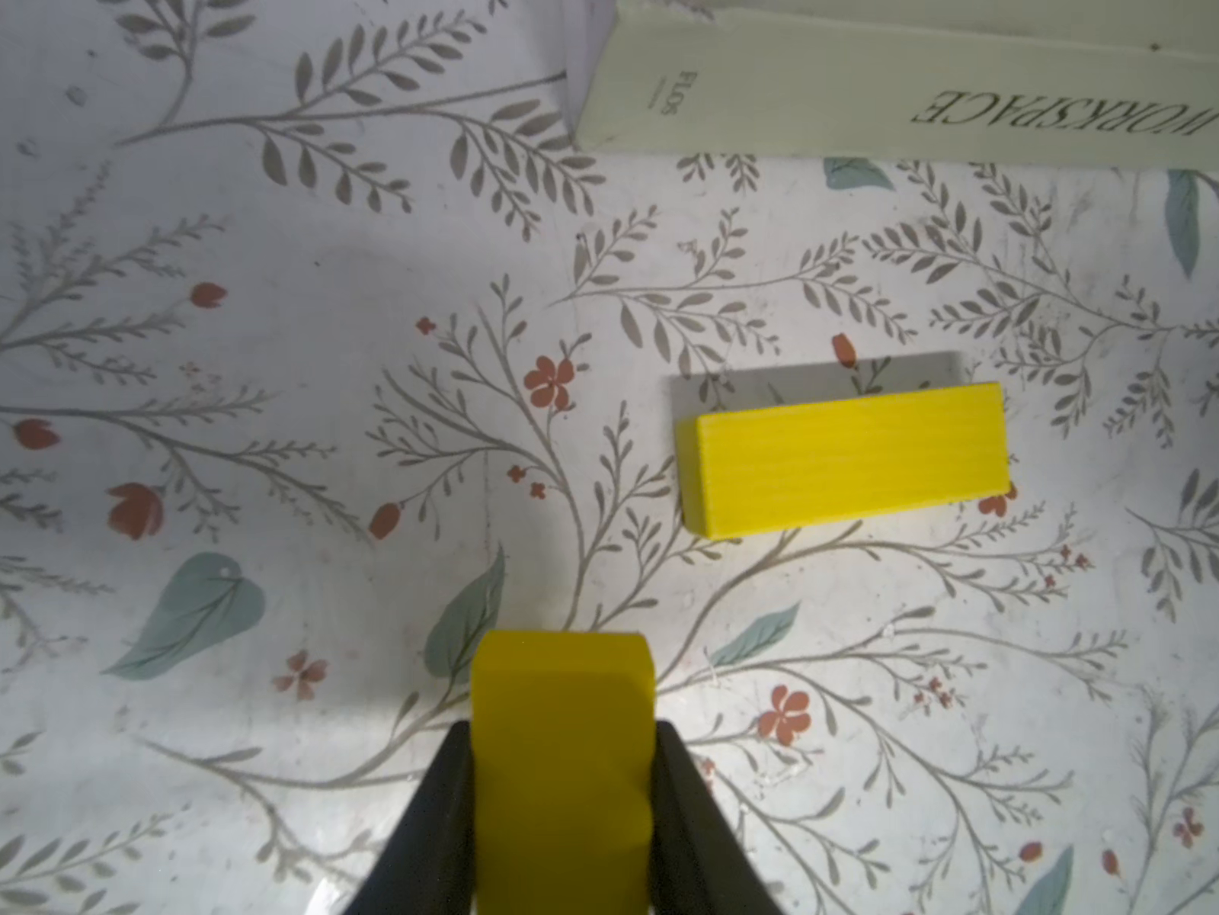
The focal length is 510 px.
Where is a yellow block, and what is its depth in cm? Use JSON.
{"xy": [561, 688], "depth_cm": 8.0}
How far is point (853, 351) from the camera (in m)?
0.145
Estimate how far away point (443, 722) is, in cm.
12.4
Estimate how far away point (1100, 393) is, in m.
0.161
